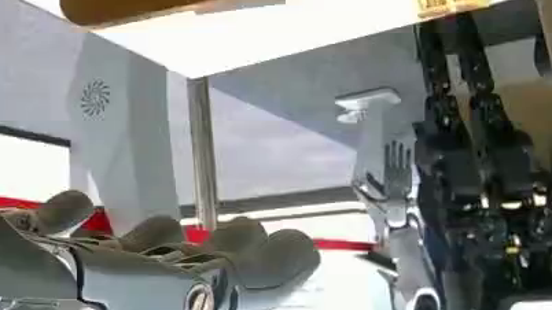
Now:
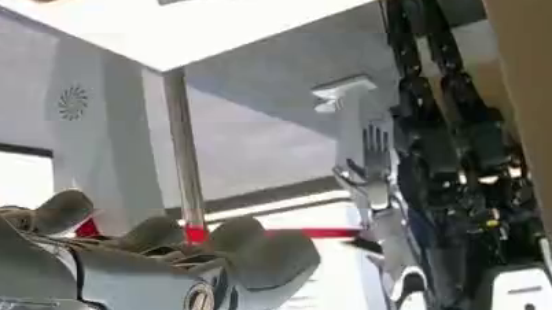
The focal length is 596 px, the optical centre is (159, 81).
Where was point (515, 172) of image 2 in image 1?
[540, 200]
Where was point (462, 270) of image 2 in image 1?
[478, 296]
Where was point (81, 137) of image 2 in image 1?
[101, 131]
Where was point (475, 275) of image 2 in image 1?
[491, 301]
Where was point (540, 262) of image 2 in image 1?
out of view
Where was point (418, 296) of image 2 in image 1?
out of view
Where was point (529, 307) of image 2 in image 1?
out of view
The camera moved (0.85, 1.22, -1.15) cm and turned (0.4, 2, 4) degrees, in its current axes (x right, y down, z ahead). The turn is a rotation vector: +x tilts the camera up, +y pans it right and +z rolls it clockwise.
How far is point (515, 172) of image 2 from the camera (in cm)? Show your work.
Same point in image 1: (540, 200)
Lens distortion: small
Corrected for the turn = (540, 200) rotated by (-0.4, -2, -4) degrees = (519, 176)
Parallax in x = 519 − 515 = 4 px, too small to triangulate
Depth by eye ≈ 194.9 cm
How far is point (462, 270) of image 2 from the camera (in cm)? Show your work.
Same point in image 1: (478, 296)
Lens distortion: small
Corrected for the turn = (478, 296) rotated by (-0.4, -2, -4) degrees = (466, 275)
Parallax in y = 275 − 270 = 5 px, too small to triangulate
Depth by eye ≈ 183.0 cm
